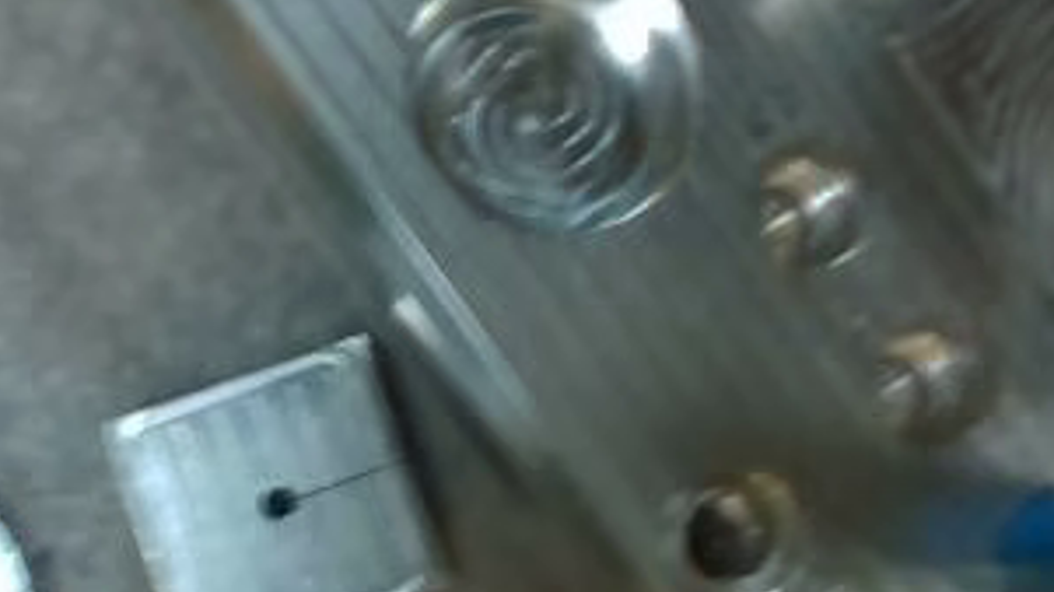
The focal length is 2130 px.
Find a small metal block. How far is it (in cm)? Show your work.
Position in the image: (274, 502)
Opposite edges: (141, 552), (403, 463)
Apparent span = sqrt((403 - 141)^2 + (552 - 463)^2) = 277 px
Actual span ≈ 4.0 cm
Depth = focal length * actual span / apparent span = 2130 * 4.0 / 277 = 30.8 cm
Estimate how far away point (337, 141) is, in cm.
28.5
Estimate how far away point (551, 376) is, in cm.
28.9
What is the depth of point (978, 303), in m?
0.298
